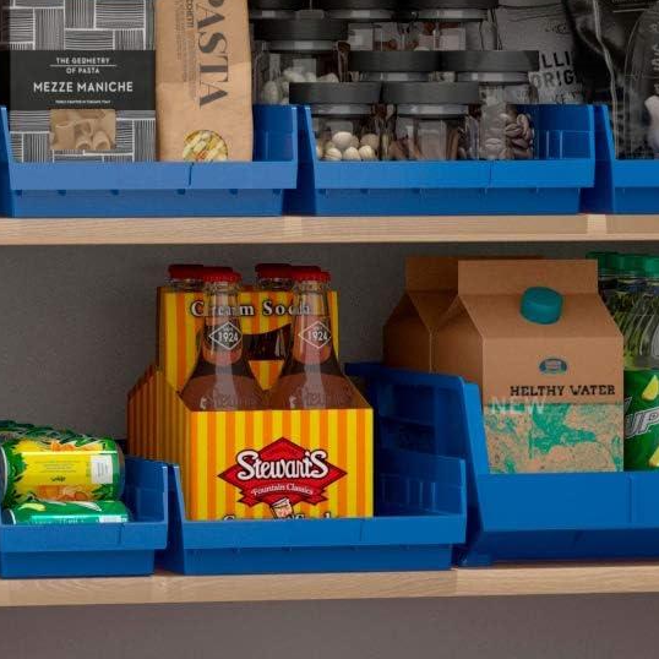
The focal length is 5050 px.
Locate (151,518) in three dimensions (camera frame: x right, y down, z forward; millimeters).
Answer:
(-207, 220, 5867)

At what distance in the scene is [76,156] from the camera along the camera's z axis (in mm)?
5777

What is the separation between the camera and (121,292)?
6.51 metres

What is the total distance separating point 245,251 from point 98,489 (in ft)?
2.72

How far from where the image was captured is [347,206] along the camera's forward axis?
589cm

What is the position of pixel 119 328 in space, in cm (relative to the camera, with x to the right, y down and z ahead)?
(-27, 0, 651)

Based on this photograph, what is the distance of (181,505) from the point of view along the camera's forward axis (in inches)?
228

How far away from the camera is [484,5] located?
20.3 ft

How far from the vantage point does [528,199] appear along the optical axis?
597cm

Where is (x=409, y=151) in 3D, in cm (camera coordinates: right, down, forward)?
(9, -21, 597)

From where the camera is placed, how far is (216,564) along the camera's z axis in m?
5.82

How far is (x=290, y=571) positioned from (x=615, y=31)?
3.26ft

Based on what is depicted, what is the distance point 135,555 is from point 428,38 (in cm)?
80

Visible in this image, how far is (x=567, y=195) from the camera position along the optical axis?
5.99 meters

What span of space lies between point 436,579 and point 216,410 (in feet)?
1.07

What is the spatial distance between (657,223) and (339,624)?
3.06 ft

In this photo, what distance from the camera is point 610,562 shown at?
6125mm

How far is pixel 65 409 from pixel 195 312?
500mm
